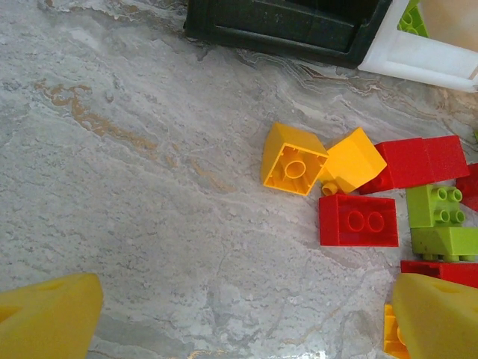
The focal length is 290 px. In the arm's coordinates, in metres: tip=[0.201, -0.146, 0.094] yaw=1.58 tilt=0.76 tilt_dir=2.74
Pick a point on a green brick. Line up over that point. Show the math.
Green brick: pixel (434, 205)
Going straight down, the gripper lands at: (196, 273)
Offset right in the picture ≈ 0.169 m
Offset up in the picture ≈ 0.044 m
Picture right, in the arm's axes = (cos(yaw), sin(yaw)) = (cos(1.58), sin(1.58)) = (-0.009, 1.000)
Picture up, in the arm's axes = (-sin(yaw), cos(yaw)) = (-1.000, -0.009)
Move = offset right · picture right + offset up · picture up = 0.169 · (-0.009, 1.000) + 0.044 · (-1.000, -0.009) = (-0.046, 0.169) m
New position = tip + move = (0.201, -0.146) + (-0.046, 0.169) = (0.155, 0.023) m
Length of the move = √((-0.046)² + 0.169²) = 0.175 m
Lined up already (within 0.02 m)? 0.175 ≥ 0.02, so no
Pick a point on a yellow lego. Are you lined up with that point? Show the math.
Yellow lego: pixel (294, 157)
Going straight down, the gripper lands at: (196, 273)
Offset right in the picture ≈ 0.052 m
Offset up in the picture ≈ 0.068 m
Picture right, in the arm's axes = (cos(yaw), sin(yaw)) = (cos(1.58), sin(1.58)) = (-0.009, 1.000)
Picture up, in the arm's axes = (-sin(yaw), cos(yaw)) = (-1.000, -0.009)
Move = offset right · picture right + offset up · picture up = 0.052 · (-0.009, 1.000) + 0.068 · (-1.000, -0.009) = (-0.068, 0.051) m
New position = tip + move = (0.201, -0.146) + (-0.068, 0.051) = (0.133, -0.095) m
Length of the move = √((-0.068)² + 0.051²) = 0.085 m
Lined up (within 0.02 m)? 0.085 ≥ 0.02, so no
